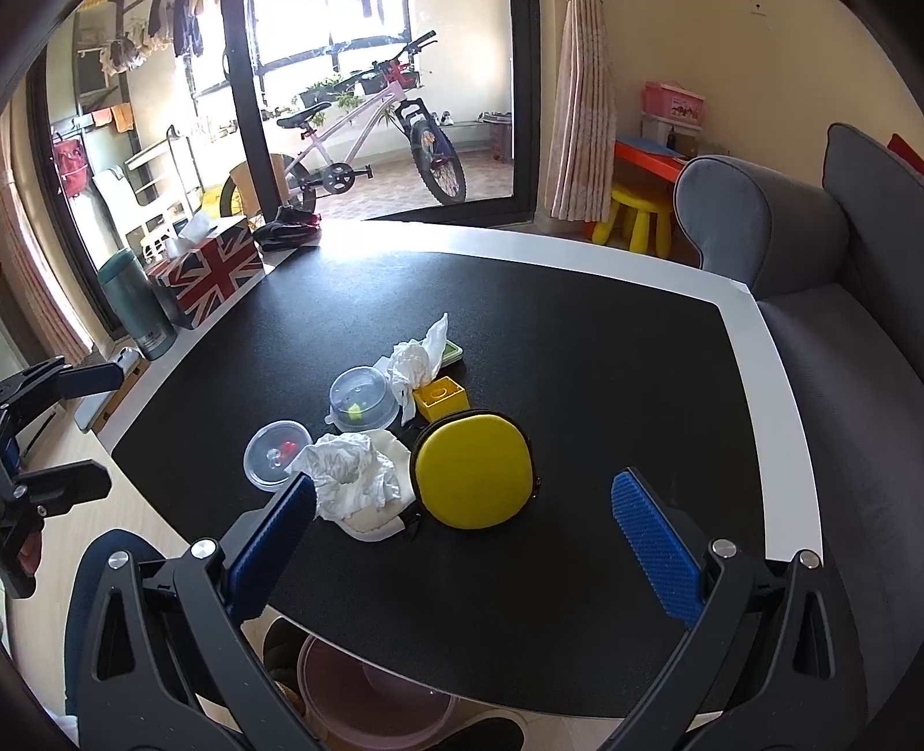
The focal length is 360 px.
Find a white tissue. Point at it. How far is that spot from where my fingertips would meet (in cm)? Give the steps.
Where the fingertips would meet: pixel (464, 472), depth ≈ 12.9 cm
White tissue: pixel (415, 361), depth ≈ 27.2 cm
Ahead = object depth - fingertip depth = 27.2 - 12.9 = 14.3 cm
Right of the fingertips ≈ -3.6 cm
Down from the fingertips ≈ -4.7 cm
Distance = sqrt(ahead^2 + right^2 + down^2) = sqrt(14.3^2 + (-3.6)^2 + (-4.7)^2) = 15.5 cm
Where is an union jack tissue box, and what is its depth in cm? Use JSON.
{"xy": [203, 277], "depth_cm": 39.4}
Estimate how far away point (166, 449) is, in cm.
26.7
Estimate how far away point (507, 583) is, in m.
0.193
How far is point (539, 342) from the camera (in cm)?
33.8
